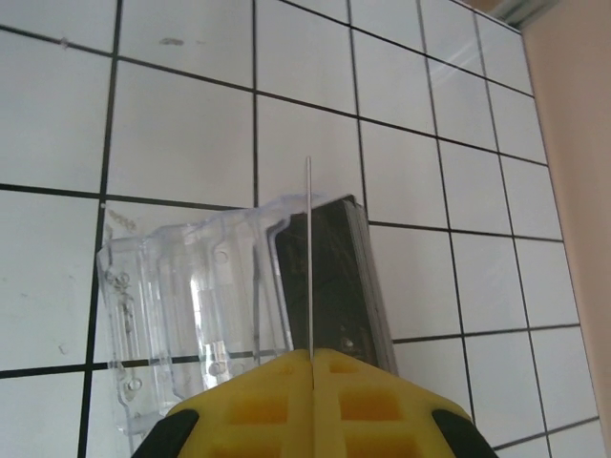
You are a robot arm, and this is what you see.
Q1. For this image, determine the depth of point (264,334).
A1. 25.7 cm

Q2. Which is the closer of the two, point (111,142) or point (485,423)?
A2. Point (111,142)

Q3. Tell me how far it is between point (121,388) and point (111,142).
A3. 14.9 cm

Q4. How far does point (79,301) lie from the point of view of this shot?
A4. 21.1 cm

